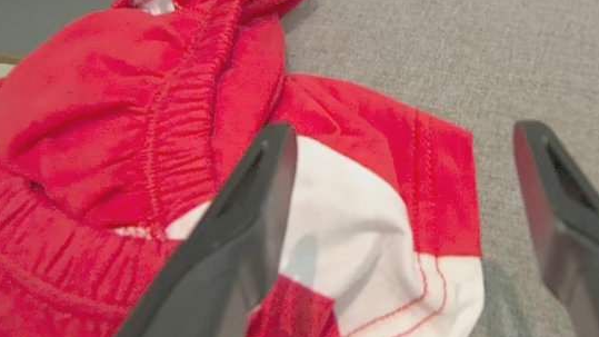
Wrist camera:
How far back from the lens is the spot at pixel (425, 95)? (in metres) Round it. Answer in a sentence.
The spot at pixel (425, 95) has a depth from the camera of 0.18 m.
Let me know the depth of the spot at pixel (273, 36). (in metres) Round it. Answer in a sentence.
From the lens, the spot at pixel (273, 36) is about 0.19 m away.
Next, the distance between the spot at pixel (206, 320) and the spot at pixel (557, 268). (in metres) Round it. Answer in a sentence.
Measured point to point, the spot at pixel (206, 320) and the spot at pixel (557, 268) are 0.05 m apart.
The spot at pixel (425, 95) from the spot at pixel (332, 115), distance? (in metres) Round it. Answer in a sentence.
The distance of the spot at pixel (425, 95) from the spot at pixel (332, 115) is about 0.04 m.
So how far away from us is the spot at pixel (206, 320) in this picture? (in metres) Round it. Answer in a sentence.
The spot at pixel (206, 320) lies at roughly 0.07 m from the camera.
